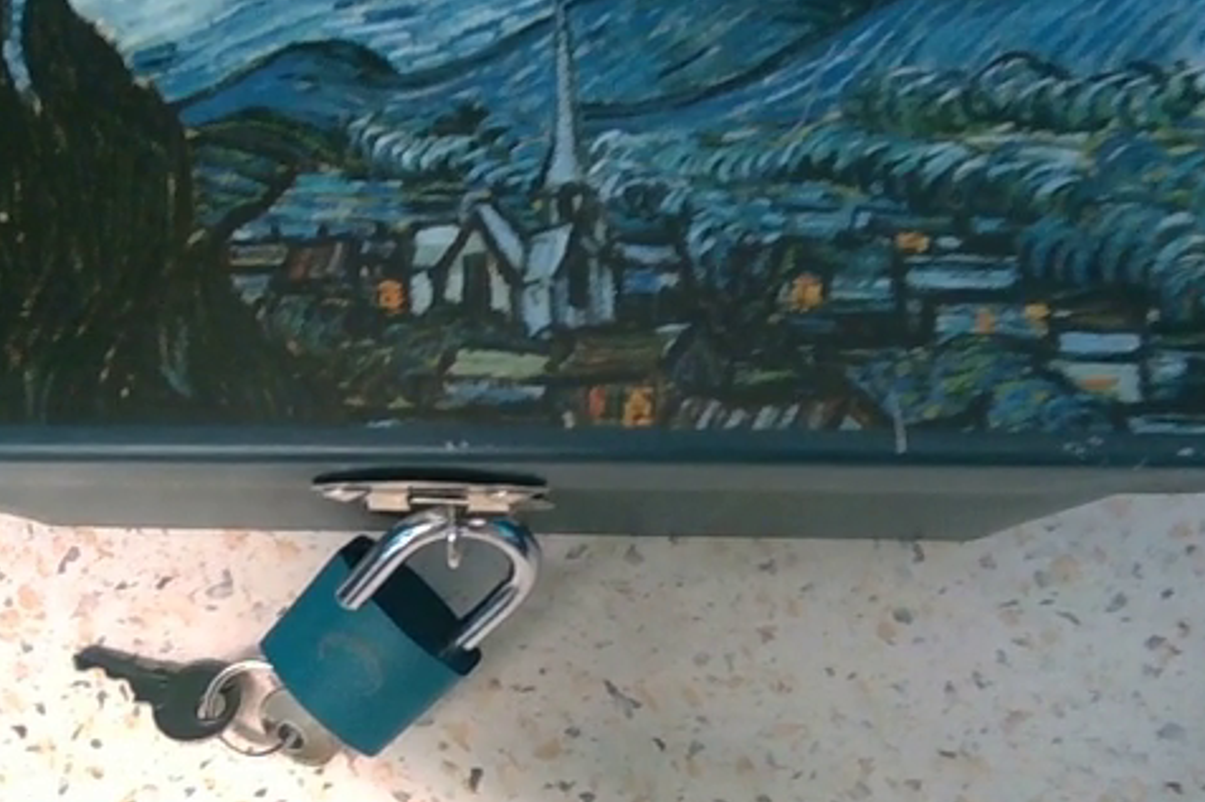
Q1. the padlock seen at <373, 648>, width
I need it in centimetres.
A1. ~2.5 centimetres

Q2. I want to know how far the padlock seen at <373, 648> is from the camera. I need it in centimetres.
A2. ~13.6 centimetres

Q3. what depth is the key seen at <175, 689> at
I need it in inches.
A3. ~6.3 inches

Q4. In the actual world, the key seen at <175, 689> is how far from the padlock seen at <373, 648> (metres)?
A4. ~0.045 metres

